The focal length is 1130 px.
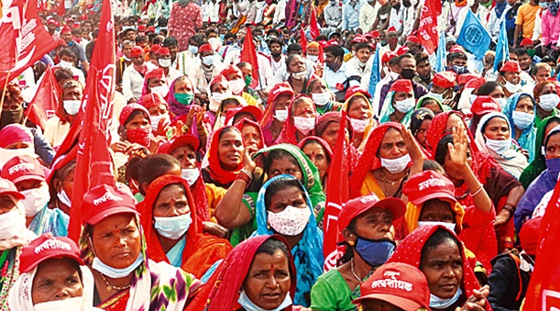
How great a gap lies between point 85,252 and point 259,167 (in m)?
1.94

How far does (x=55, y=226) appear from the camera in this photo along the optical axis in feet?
20.0

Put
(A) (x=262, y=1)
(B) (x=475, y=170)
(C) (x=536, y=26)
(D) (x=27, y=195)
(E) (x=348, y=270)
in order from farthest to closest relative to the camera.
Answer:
(A) (x=262, y=1) → (C) (x=536, y=26) → (B) (x=475, y=170) → (D) (x=27, y=195) → (E) (x=348, y=270)

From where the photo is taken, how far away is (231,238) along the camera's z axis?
20.9 ft

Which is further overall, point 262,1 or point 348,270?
point 262,1

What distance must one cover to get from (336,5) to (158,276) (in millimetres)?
18423

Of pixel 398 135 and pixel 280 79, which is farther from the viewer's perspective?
pixel 280 79

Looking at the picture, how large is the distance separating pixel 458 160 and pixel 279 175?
1106 millimetres

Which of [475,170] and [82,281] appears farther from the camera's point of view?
[475,170]

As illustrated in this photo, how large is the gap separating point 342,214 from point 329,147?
2.35 metres

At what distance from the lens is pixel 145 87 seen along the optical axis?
1349cm

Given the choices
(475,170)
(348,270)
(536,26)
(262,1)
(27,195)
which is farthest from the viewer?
(262,1)

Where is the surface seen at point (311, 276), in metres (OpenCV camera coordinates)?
(0.16, 0.62, 5.76)

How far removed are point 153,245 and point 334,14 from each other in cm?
1731

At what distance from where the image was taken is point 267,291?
4104 millimetres

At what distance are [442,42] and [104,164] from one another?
10193 mm

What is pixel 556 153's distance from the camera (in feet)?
22.8

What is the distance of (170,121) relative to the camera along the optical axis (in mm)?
10702

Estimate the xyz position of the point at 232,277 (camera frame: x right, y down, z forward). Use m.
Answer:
(-0.17, 0.45, 4.15)

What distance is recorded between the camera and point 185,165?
23.5 ft

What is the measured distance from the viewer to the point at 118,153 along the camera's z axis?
8.05 m

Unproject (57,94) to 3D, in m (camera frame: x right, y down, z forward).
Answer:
(-2.03, -0.56, 10.45)

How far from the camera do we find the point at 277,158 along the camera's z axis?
649 cm
